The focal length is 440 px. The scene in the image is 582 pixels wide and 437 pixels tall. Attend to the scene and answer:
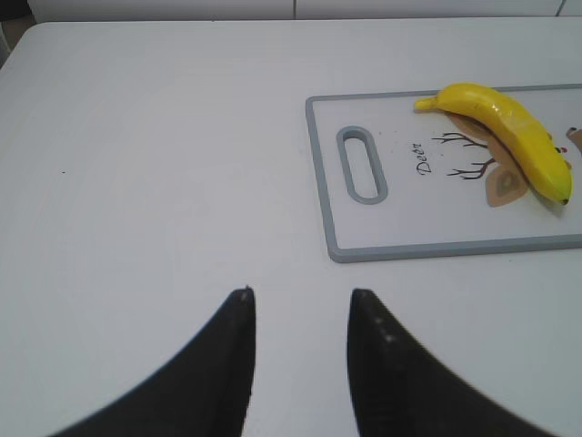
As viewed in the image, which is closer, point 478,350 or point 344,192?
point 478,350

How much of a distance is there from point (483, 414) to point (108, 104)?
1.791ft

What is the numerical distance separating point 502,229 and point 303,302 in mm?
198

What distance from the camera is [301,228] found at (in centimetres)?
41.4

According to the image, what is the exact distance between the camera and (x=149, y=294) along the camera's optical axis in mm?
369

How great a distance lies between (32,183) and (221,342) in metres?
0.437

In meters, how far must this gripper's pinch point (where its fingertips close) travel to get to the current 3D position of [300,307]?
0.248

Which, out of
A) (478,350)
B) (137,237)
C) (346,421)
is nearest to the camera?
(346,421)

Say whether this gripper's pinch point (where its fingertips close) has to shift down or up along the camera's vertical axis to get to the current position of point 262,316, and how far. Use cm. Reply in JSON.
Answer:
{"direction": "down", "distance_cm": 5.6}

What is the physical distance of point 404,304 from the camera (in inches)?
14.40

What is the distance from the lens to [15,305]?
362 mm

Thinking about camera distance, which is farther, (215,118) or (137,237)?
(215,118)

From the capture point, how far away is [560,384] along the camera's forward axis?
326mm

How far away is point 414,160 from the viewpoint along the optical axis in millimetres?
468

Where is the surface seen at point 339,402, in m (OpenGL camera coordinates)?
(0.032, -0.139, -0.316)

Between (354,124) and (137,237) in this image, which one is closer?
(137,237)

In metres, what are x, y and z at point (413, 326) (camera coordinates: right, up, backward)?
(0.095, -0.095, -0.354)

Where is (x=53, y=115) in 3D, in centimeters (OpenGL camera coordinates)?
(-27.5, 10.4, -51.5)

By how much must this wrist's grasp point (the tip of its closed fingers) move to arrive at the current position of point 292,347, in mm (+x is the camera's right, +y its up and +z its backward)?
(-3, -76, -222)

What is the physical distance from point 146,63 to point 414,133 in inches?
13.90

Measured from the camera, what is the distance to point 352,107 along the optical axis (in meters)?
0.524

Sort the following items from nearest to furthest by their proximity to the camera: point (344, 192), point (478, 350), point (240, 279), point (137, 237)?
point (478, 350) → point (240, 279) → point (137, 237) → point (344, 192)

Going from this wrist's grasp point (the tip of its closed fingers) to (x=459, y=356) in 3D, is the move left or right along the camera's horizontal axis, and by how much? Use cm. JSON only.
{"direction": "right", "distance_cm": 12.3}

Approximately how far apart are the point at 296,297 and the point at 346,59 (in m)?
0.359

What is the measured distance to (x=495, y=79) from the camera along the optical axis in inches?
22.33

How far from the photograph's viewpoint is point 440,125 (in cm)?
50.4

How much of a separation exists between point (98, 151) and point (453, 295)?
37.9 centimetres
